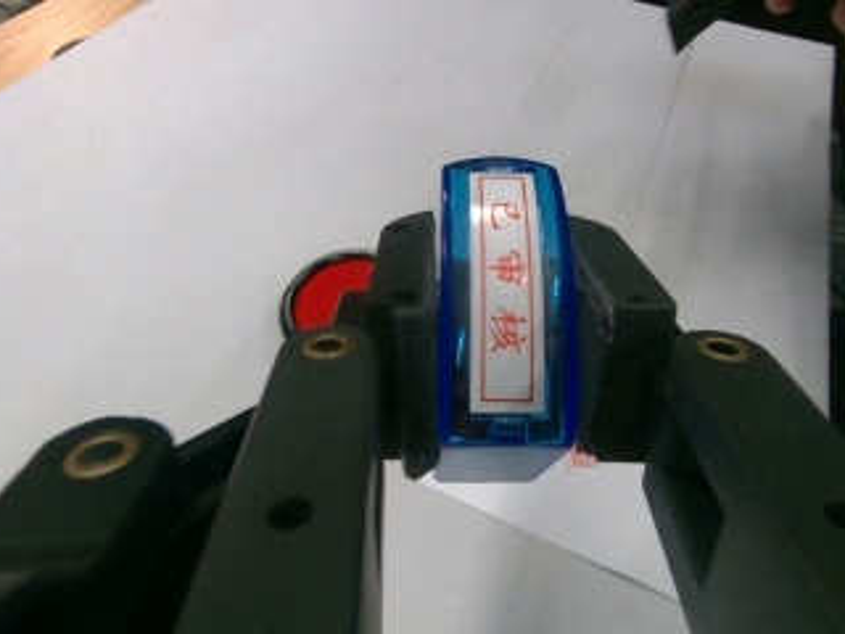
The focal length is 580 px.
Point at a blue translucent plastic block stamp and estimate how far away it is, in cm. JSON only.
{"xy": [505, 268], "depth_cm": 9.7}
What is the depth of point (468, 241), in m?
0.099
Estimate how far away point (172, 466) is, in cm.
6.4
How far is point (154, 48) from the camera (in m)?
0.394
